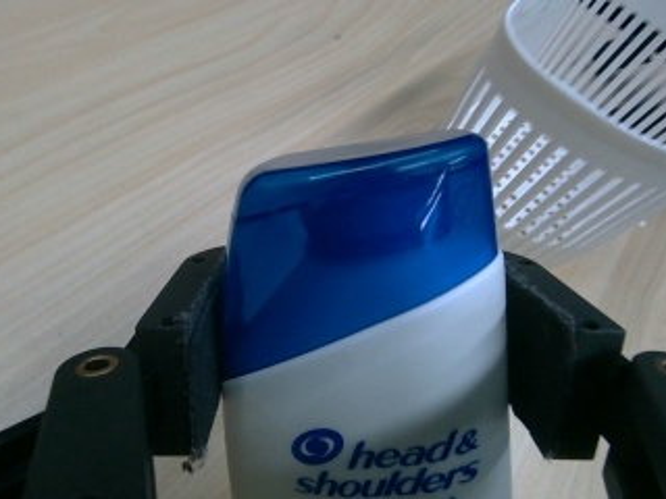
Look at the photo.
Operator: How far would I have to move to get from the surface at [173, 389] to the white shampoo bottle at [365, 354] in a straight line (cm)?
Robot: About 3.1 centimeters, straight-line.
Operator: Between the surface at [50, 346] and the surface at [155, 358], what's the distance (cm)?
Robot: Just about 13.0 centimeters.
Operator: How far does the white shampoo bottle at [365, 354] lie from the point of view of this shot (cm)?
Robot: Roughly 7.4 centimeters from the viewpoint.
